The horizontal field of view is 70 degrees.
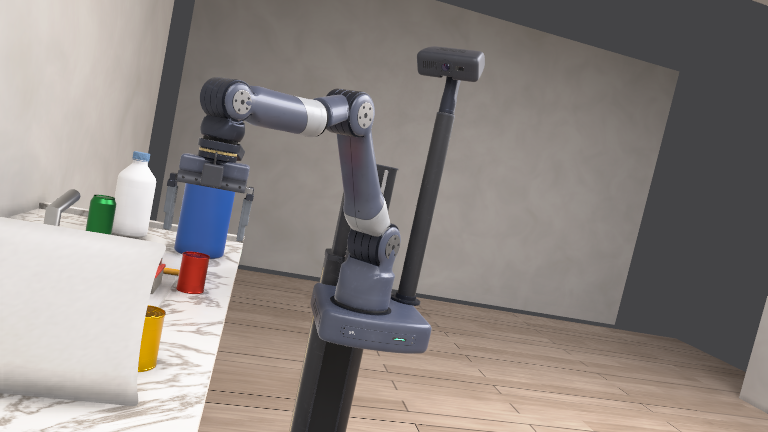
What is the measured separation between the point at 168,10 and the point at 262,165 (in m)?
2.335

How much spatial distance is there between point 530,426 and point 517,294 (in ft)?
10.338

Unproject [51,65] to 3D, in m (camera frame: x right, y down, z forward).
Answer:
(-1.036, -0.469, 1.701)

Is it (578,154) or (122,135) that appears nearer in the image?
(122,135)

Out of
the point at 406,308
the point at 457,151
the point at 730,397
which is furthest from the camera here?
the point at 457,151

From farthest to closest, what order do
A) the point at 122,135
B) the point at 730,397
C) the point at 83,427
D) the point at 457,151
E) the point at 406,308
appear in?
1. the point at 457,151
2. the point at 730,397
3. the point at 122,135
4. the point at 406,308
5. the point at 83,427

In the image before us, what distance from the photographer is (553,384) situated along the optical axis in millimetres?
3869

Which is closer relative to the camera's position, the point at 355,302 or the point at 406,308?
the point at 355,302

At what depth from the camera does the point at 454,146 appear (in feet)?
18.893

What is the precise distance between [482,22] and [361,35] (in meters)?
1.281

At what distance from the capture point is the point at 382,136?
5587mm

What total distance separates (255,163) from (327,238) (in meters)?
1.041

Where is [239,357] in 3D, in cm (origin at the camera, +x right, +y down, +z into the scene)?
(-83.9, 82.2, 317.1)

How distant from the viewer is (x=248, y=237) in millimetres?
5444

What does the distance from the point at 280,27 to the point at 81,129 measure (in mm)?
3496

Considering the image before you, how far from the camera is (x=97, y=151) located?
7.646 ft

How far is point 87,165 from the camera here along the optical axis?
7.329 feet

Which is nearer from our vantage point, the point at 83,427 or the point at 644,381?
the point at 83,427

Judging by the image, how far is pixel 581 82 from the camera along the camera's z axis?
5.960 meters

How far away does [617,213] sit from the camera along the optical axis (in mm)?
6264

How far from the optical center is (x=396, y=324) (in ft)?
4.386

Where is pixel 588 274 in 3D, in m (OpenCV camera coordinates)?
(2.356, 0.674, 6.291)

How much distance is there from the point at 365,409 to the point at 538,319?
349.2 cm
